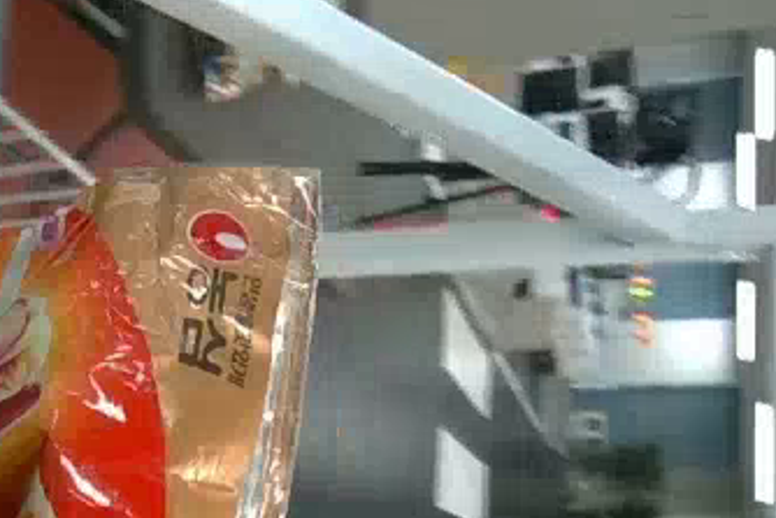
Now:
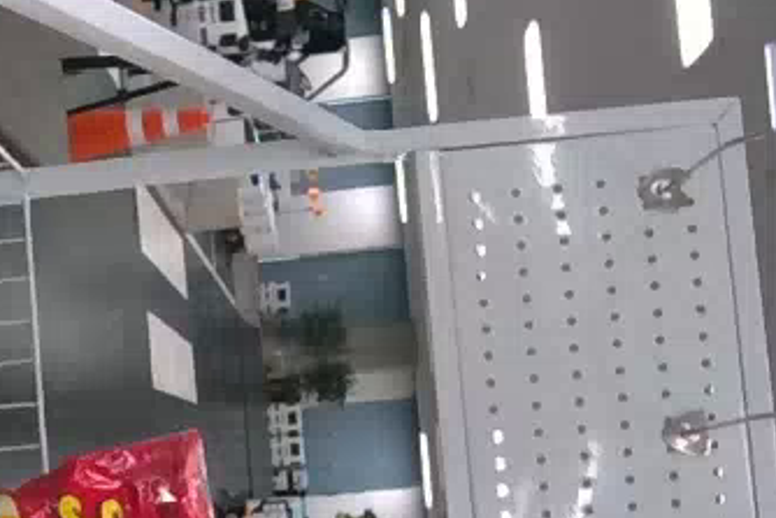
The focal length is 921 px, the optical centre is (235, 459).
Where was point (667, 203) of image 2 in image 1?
out of view
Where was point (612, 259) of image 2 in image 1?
out of view
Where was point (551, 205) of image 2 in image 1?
out of view
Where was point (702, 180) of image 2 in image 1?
out of view
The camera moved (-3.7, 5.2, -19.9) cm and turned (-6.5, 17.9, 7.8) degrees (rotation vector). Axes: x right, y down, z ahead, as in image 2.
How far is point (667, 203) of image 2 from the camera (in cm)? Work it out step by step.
Same point in image 1: out of view, so can't triangulate
Depth by eye: about 54.1 cm
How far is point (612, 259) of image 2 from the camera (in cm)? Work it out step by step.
Same point in image 1: out of view, so can't triangulate
Depth by eye: about 54.1 cm
